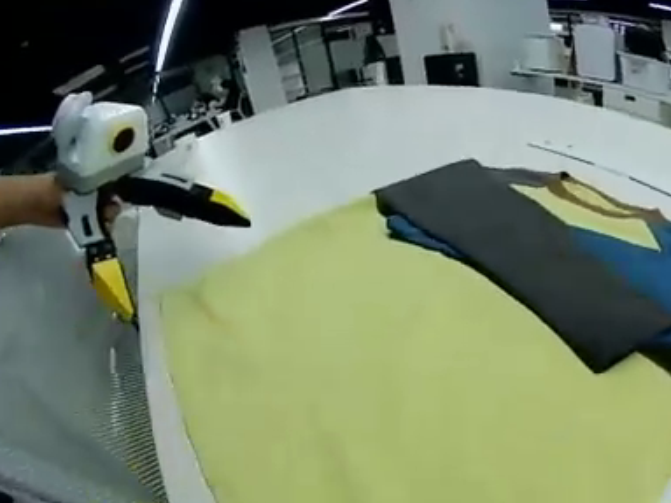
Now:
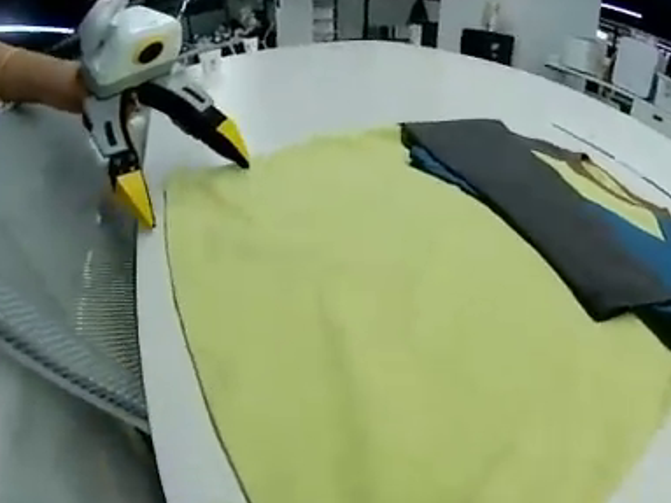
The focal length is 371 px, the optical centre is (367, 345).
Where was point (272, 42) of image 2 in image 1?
[247, 108]
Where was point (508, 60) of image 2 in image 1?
[475, 78]
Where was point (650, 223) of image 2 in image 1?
[643, 234]
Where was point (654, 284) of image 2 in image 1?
[654, 311]
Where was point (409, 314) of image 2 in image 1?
[403, 415]
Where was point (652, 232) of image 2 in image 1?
[646, 244]
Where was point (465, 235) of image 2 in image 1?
[451, 310]
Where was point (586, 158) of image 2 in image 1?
[565, 176]
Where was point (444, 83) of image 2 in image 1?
[414, 122]
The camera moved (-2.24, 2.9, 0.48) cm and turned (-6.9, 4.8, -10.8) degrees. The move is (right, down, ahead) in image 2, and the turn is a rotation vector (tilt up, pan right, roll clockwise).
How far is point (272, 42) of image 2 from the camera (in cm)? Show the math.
Match in image 1: (247, 108)
Lens distortion: too large to triangulate
Depth by eye ≈ 423.3 cm
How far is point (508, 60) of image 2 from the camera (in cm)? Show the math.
Match in image 1: (475, 78)
Lens distortion: too large to triangulate
Depth by eye ≈ 191.7 cm
